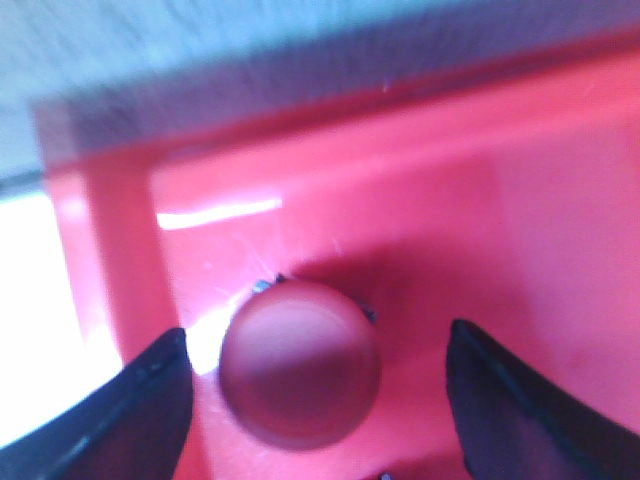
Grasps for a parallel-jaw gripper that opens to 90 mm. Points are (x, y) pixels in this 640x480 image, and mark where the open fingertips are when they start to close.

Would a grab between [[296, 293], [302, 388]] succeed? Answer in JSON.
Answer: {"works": false, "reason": "too_narrow"}

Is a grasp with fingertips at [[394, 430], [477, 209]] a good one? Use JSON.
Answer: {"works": false, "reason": "slips"}

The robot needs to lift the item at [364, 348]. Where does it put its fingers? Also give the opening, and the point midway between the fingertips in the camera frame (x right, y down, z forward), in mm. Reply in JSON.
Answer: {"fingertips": [[206, 305], [409, 378]], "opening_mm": 63, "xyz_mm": [-3, 33, 145]}

